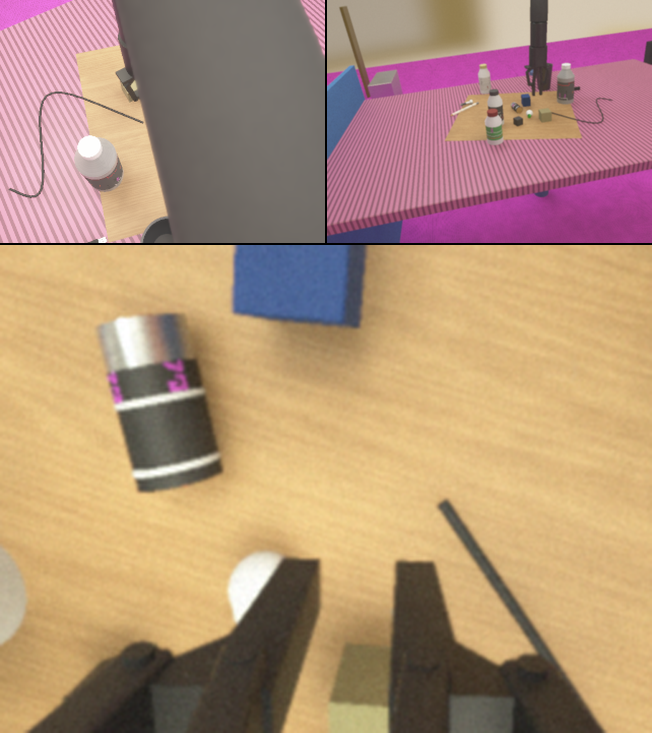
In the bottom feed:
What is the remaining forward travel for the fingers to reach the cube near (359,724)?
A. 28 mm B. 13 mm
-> A
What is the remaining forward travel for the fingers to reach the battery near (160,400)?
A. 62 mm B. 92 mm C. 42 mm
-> C
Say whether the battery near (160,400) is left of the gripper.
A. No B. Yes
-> B
